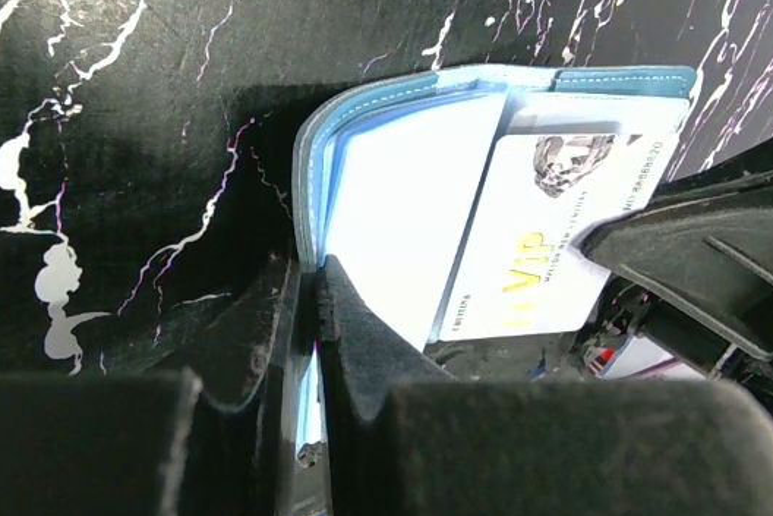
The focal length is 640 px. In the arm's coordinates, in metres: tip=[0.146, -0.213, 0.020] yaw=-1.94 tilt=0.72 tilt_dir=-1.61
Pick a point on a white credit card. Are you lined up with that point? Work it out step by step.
White credit card: at (570, 181)
Spot straight below the gripper: (281, 243)
Gap right in the image ≈ 0.082 m
Gap up in the image ≈ -0.005 m (measured parallel to the ground, though from here the point appears above the landing spot)
Image right, in the arm's axes = (cos(yaw), sin(yaw)) = (cos(-1.94), sin(-1.94)) = (-0.361, -0.933)
Image up, in the arm's axes = (-sin(yaw), cos(yaw)) = (0.933, -0.361)
Move = gap right × image right + gap up × image up = 0.082 × (-0.361, -0.933) + (-0.005) × (0.933, -0.361) = (-0.034, -0.075) m
New position = tip + move = (0.146, -0.213) + (-0.034, -0.075) = (0.112, -0.288) m
Length of the move = √((-0.034)² + (-0.075)²) = 0.082 m
Lined up (within 0.02 m)? 0.082 ≥ 0.02, so no
